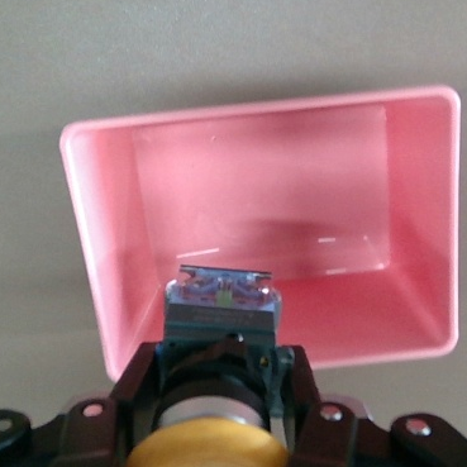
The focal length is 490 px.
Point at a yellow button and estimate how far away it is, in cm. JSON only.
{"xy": [199, 460], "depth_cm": 9.3}
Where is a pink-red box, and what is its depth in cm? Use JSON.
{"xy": [91, 219], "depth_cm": 18.5}
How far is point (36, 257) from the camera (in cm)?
26.0
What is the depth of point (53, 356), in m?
0.274
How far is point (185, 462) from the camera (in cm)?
9.3
